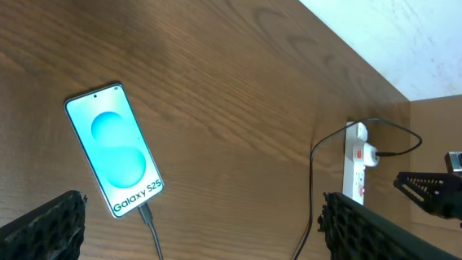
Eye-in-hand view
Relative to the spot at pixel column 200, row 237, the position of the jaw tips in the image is higher.
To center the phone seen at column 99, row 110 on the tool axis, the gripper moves 11.8 centimeters left and 5.6 centimeters down.
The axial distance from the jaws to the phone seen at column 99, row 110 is 19.9 centimeters.
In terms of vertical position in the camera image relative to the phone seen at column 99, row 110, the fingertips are further down.
